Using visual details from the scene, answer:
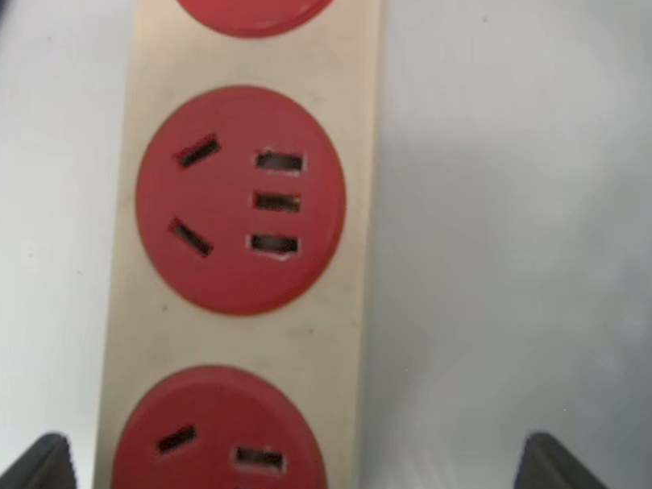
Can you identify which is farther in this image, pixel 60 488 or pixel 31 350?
pixel 31 350

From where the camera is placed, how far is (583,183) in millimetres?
115

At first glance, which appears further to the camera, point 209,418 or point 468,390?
point 468,390

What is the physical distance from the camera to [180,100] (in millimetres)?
97

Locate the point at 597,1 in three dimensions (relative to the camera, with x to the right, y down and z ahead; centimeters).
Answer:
(5.7, -4.8, 11.1)

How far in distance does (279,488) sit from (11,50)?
4.45 inches

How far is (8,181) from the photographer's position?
0.129 meters

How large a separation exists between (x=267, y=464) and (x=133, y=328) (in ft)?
0.108

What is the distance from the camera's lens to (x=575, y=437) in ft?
0.392

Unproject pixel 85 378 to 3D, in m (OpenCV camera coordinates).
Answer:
(-0.057, 0.028, 0.130)

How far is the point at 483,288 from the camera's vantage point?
119 millimetres

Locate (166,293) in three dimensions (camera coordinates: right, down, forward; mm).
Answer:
(-30, 8, 101)

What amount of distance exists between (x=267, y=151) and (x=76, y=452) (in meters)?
0.085

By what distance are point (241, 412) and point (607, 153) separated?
8.6 cm

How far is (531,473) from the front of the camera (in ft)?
0.337

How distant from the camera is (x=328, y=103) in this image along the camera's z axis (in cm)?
9.4

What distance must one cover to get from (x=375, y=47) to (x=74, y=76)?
0.078 m

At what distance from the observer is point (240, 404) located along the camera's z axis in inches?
3.91

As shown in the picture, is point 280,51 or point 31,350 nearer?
point 280,51

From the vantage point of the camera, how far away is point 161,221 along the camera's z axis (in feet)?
0.323
